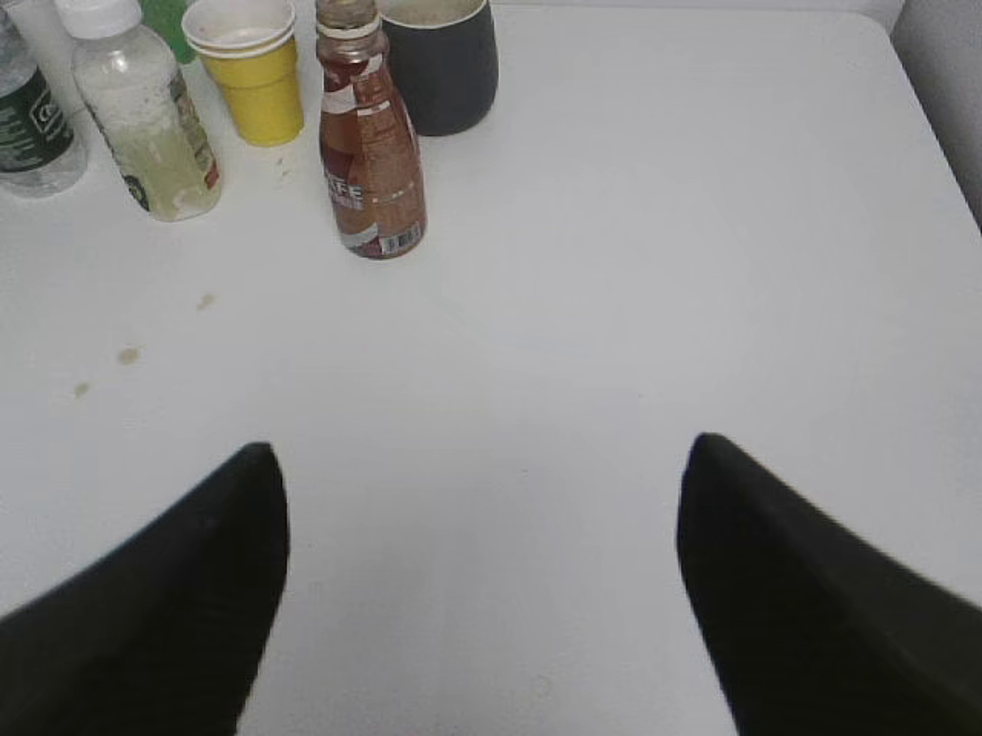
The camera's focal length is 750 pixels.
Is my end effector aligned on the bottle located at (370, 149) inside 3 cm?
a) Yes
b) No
b) No
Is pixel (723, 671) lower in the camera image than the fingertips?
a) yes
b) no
a) yes
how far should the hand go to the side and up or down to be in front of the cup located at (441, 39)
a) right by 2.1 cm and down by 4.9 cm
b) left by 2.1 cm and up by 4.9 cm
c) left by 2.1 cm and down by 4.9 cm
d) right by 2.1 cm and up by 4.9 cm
b) left by 2.1 cm and up by 4.9 cm
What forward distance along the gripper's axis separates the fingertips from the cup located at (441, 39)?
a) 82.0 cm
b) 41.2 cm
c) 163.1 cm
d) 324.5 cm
b) 41.2 cm
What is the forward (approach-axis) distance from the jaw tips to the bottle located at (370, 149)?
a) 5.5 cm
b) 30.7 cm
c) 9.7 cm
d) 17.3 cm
b) 30.7 cm
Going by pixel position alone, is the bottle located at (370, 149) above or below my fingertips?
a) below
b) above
b) above
